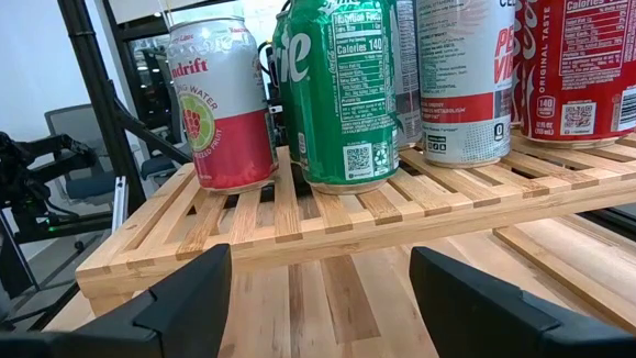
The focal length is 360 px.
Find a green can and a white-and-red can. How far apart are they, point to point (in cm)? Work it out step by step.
Green can: at (339, 54), depth ≈ 19.7 cm
White-and-red can: at (213, 51), depth ≈ 23.6 cm
Difference in the image plane ≈ 8.1 cm
Depth difference = 23.6 - 19.7 = 3.9 cm
Straight-line distance = √(difference in the image plane² + depth difference²) = √(8.1² + 3.9²) = 9.0 cm
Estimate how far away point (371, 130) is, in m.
0.21
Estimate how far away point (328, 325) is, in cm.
36.9
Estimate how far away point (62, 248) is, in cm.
323.7
